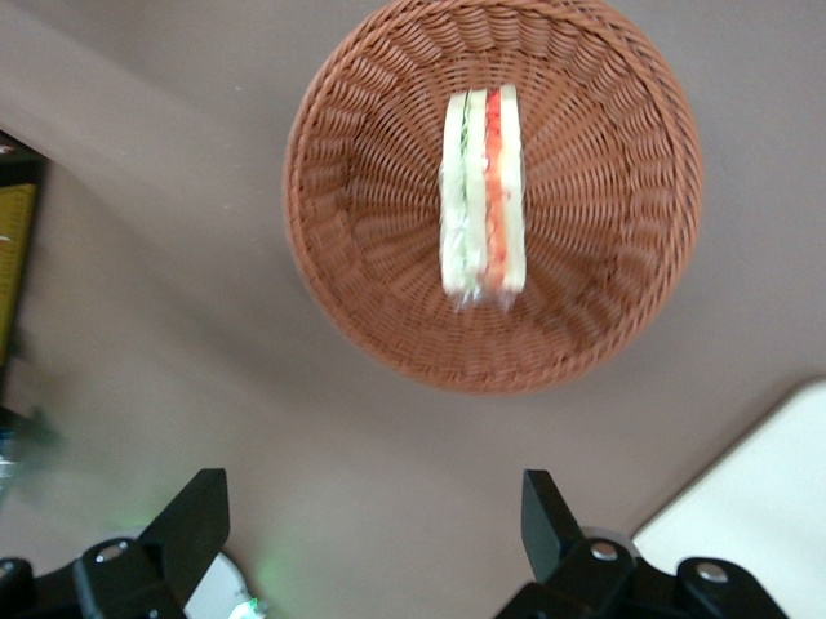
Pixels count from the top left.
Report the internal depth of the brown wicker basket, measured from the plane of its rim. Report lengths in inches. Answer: 2
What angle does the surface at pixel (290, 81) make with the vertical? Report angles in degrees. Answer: 90
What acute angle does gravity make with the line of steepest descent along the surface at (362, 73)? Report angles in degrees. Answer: 35
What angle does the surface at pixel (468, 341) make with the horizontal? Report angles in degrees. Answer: 48
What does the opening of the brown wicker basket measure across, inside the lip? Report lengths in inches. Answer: 11
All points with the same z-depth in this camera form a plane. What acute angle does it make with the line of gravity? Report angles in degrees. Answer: 66
